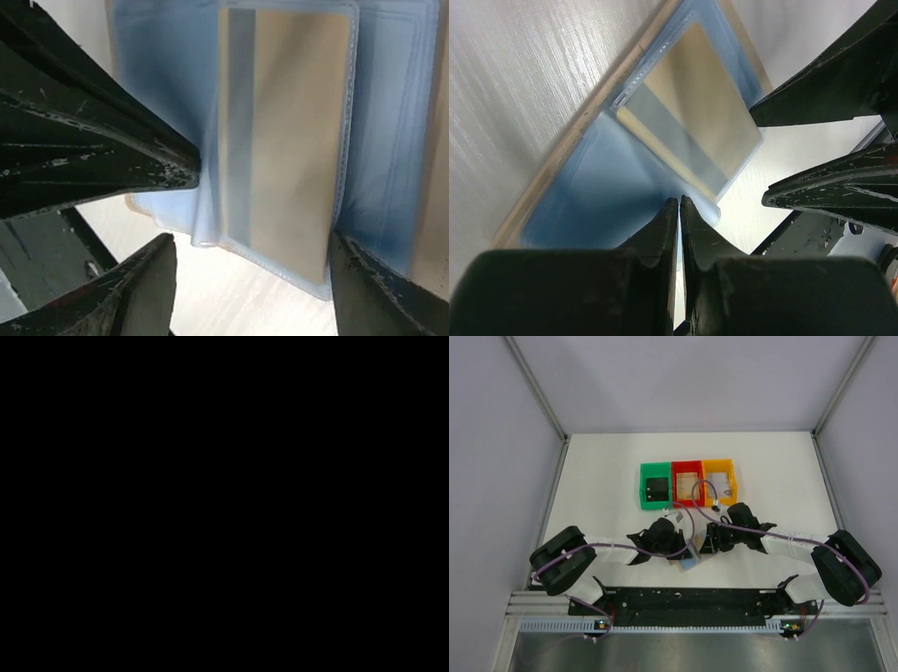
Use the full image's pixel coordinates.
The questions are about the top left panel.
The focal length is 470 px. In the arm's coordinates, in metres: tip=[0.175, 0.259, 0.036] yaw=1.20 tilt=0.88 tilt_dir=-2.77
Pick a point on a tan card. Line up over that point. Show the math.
Tan card: pixel (295, 129)
Going straight down, the gripper lands at: (286, 227)
Offset right in the image: about 0.004 m
Offset up in the image: about 0.035 m
Image right, in the arm's axes = (cos(yaw), sin(yaw)) = (cos(1.20), sin(1.20)) = (0.362, 0.932)
Image up, in the arm's axes = (-sin(yaw), cos(yaw)) = (-0.932, 0.362)
Move = offset right * image right + offset up * image up = 0.004 * (0.362, 0.932) + 0.035 * (-0.932, 0.362) = (-0.031, 0.016) m
New position = tip + move = (0.175, 0.259) + (-0.031, 0.016) = (0.144, 0.275) m
Length of the move = sqrt((-0.031)^2 + 0.016^2) = 0.035 m
Lined up to begin with (within 0.02 m)? 0.035 >= 0.02, so no
